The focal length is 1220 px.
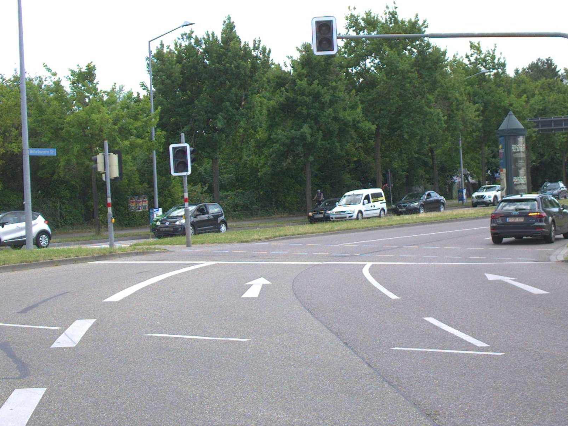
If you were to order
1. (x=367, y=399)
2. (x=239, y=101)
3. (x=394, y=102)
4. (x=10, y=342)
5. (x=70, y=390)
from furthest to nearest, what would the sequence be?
1. (x=394, y=102)
2. (x=239, y=101)
3. (x=10, y=342)
4. (x=70, y=390)
5. (x=367, y=399)

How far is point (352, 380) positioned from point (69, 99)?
4838cm

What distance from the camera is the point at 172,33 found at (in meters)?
59.8

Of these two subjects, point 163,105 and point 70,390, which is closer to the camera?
point 70,390

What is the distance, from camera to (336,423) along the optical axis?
314 inches

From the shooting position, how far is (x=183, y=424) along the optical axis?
8.06 metres

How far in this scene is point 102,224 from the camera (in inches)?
2513

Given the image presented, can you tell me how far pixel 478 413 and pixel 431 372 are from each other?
1.90 meters

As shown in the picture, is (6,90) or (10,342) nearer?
(10,342)

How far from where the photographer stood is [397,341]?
489 inches

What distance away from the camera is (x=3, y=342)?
13264mm

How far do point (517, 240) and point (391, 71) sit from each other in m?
40.9

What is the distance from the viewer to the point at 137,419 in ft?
27.0

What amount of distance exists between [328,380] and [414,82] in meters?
69.5

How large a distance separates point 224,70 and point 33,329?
160 feet

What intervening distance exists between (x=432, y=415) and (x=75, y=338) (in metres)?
6.04

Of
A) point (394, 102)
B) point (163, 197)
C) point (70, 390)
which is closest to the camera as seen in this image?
point (70, 390)

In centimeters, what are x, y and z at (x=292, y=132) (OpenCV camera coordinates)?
(50, -464, 7091)

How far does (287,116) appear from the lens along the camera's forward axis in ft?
236

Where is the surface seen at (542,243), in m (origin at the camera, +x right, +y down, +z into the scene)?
(7.27, 0.86, 34.29)

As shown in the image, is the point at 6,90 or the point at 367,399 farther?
the point at 6,90

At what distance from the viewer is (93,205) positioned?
6348 cm

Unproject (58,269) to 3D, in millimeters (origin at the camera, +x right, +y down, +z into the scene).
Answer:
(-5141, 1268, 27606)
